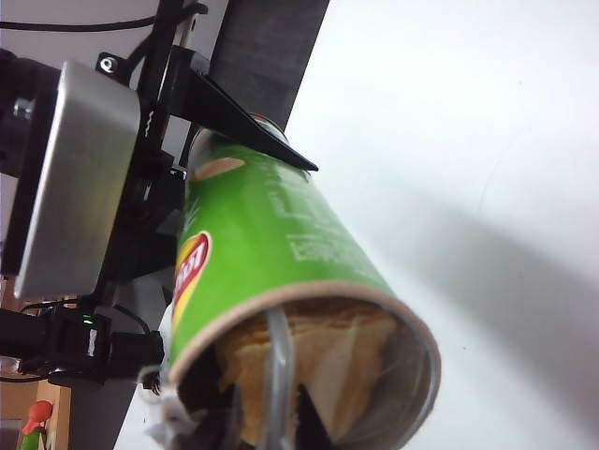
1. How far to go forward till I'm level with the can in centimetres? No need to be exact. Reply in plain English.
Close to 4 cm.
